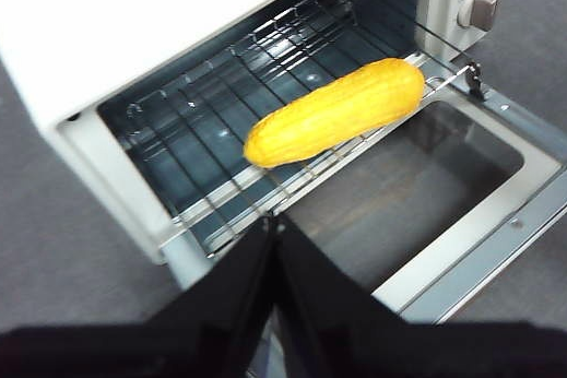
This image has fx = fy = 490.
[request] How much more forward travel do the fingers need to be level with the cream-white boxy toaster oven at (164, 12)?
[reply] 17.9 centimetres
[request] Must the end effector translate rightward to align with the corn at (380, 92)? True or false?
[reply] True
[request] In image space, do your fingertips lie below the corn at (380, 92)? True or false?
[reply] True
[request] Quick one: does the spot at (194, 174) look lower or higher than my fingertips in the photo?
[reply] Higher
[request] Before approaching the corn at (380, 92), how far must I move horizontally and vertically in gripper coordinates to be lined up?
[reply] 7.0 centimetres right; 2.1 centimetres down
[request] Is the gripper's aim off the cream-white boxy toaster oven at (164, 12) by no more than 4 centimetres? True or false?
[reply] False
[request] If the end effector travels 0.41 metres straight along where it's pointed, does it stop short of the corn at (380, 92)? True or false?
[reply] False
